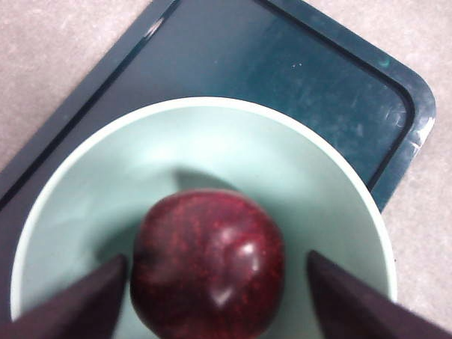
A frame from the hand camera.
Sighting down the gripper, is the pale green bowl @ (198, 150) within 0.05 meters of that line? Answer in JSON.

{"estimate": true}

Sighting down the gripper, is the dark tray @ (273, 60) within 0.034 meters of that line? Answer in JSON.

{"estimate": false}

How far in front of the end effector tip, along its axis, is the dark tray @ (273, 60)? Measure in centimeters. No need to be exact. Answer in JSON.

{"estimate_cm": 9}

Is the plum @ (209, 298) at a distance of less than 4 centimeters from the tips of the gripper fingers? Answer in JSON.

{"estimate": true}

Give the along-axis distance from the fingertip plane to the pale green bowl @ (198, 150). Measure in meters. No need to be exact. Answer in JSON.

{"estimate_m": 0.04}

